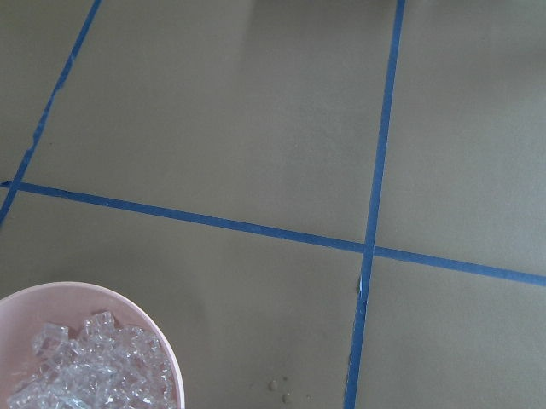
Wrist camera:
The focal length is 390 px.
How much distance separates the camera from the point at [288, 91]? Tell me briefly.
Estimated at 0.48 m.
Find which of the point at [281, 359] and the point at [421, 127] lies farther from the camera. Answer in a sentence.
The point at [421, 127] is farther.
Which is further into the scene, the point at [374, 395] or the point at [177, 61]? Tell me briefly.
Farther: the point at [177, 61]
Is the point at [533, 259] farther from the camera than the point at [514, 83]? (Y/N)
N
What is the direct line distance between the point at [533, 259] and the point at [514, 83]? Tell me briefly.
About 0.22 m.
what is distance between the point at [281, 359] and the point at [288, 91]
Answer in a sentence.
It's about 0.30 m.
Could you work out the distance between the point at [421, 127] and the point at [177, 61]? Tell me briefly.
Approximately 0.31 m.
